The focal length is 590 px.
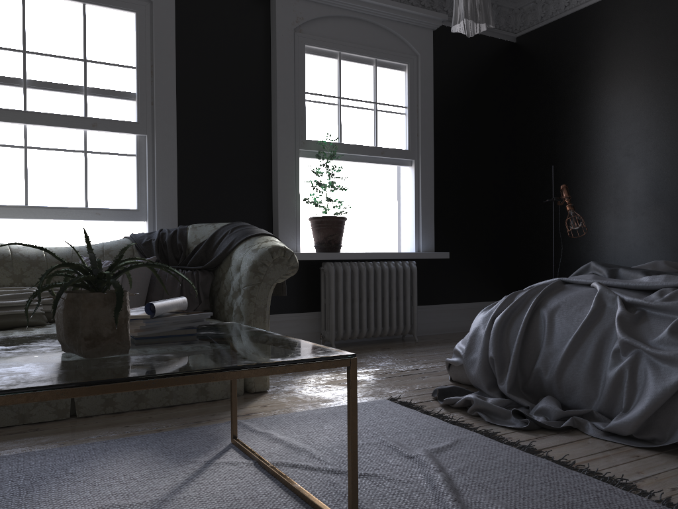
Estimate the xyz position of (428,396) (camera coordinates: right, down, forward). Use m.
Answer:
(0.55, 0.80, 3.61)

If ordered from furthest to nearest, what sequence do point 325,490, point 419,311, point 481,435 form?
point 419,311
point 481,435
point 325,490

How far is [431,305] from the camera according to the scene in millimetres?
6534

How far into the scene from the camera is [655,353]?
266 cm

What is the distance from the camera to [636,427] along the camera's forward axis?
8.65 ft

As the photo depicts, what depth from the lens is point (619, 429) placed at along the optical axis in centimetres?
269

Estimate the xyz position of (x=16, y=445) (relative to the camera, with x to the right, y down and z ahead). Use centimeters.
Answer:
(-150, 83, 273)

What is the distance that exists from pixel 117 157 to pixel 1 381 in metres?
3.79

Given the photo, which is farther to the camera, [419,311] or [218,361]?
[419,311]

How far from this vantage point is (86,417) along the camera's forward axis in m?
3.20

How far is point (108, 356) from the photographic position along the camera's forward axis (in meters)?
1.75

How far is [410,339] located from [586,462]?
372 centimetres

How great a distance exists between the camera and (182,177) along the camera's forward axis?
5.16 meters

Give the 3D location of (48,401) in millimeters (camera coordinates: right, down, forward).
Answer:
(-1554, 724, 3134)

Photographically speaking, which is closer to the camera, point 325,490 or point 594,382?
point 325,490

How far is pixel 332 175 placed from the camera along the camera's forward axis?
5.49 meters

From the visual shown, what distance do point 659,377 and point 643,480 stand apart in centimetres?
58

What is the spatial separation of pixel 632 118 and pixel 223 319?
4.51m

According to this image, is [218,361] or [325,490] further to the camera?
[325,490]

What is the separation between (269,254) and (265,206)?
1874 millimetres

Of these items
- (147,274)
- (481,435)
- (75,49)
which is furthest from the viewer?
(75,49)

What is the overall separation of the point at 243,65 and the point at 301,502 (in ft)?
14.4

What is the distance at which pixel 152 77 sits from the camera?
494 cm
